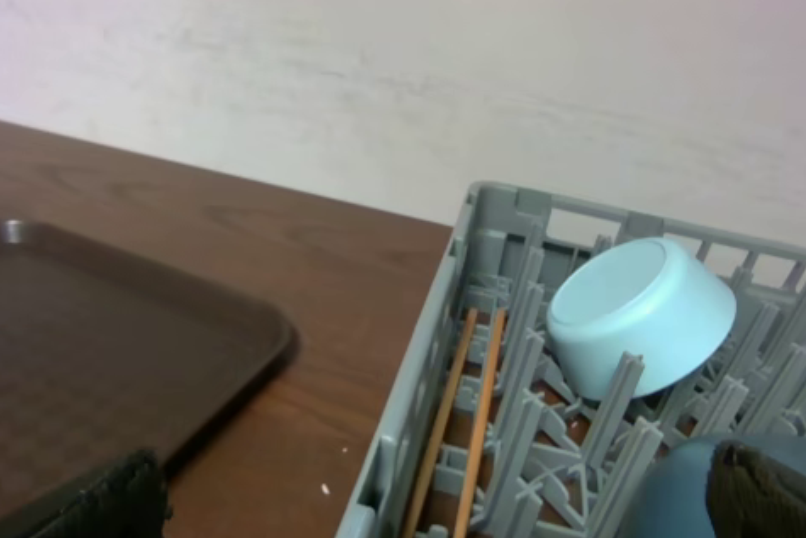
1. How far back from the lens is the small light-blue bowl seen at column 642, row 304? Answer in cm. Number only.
30.7
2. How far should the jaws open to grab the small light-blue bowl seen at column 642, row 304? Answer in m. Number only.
0.105
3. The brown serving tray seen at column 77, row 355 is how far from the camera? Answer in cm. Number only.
35.1
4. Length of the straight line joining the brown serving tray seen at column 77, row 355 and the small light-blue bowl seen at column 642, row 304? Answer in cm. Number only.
34.9
